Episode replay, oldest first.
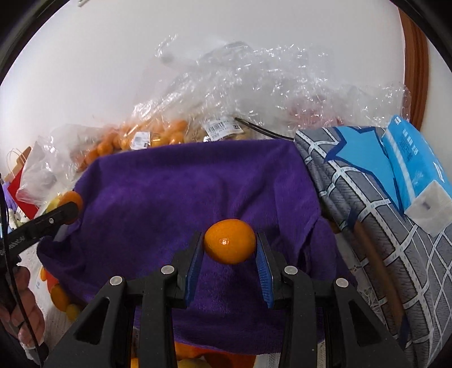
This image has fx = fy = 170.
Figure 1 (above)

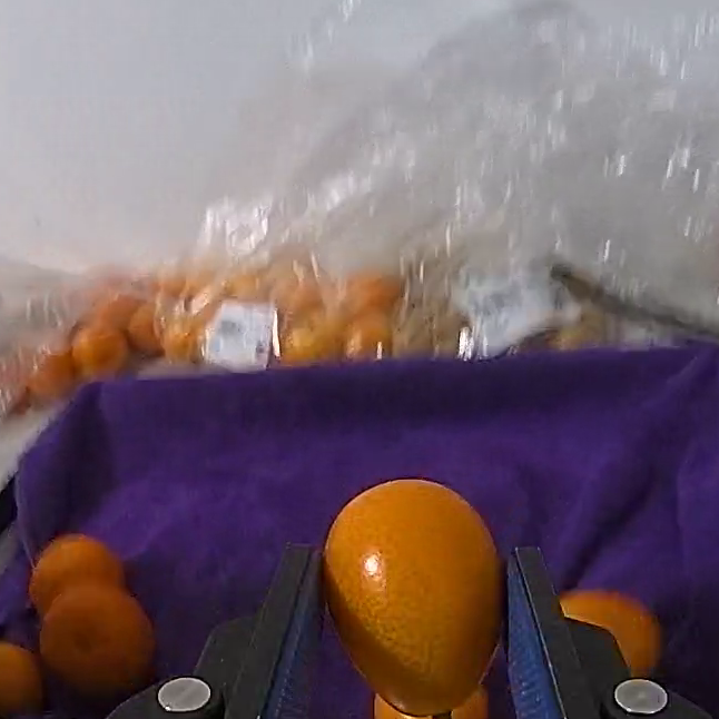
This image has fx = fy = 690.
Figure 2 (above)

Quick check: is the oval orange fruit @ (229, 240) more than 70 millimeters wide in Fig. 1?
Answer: Nope
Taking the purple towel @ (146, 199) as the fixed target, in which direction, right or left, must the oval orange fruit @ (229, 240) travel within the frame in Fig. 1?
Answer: Left
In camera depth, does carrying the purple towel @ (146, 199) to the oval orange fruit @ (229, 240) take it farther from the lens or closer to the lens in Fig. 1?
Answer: Closer
